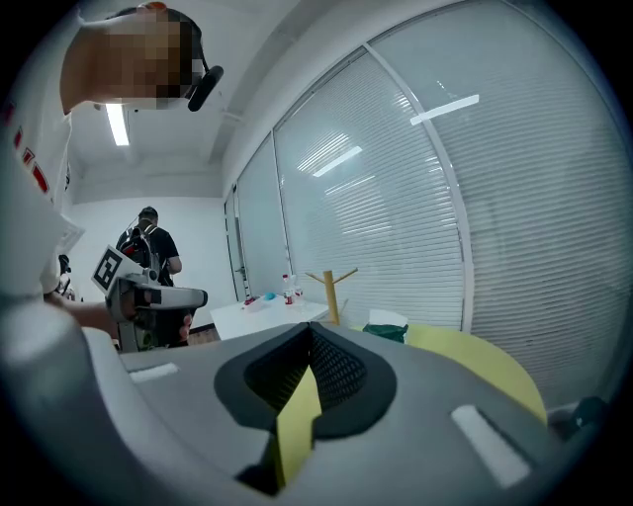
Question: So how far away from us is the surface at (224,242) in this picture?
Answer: 262.2 cm, roughly.

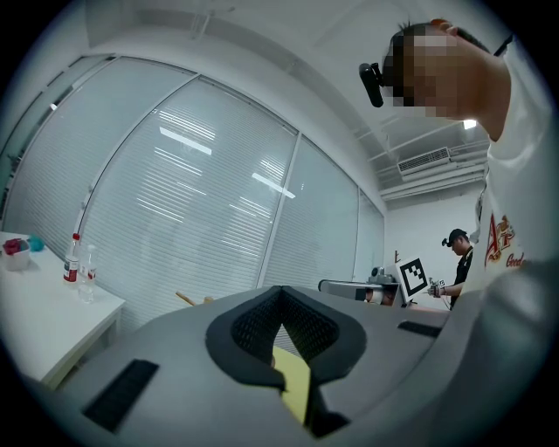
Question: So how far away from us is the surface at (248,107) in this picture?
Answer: 88.7 cm, roughly.

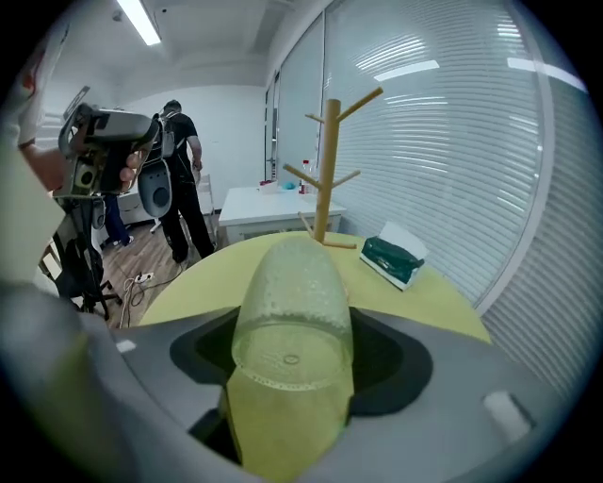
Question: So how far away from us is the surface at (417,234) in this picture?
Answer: 44.3 cm, roughly.

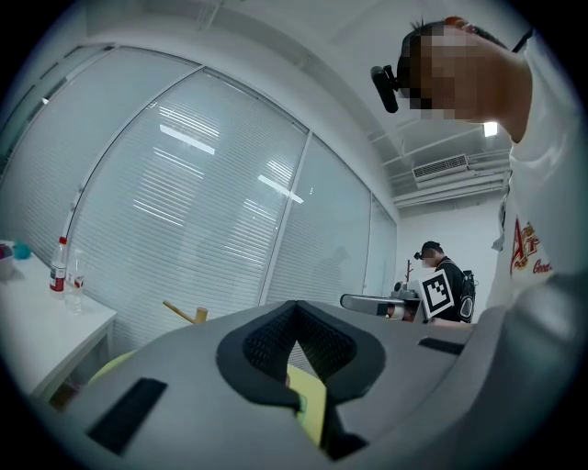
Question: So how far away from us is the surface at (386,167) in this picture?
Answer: 222.1 cm, roughly.

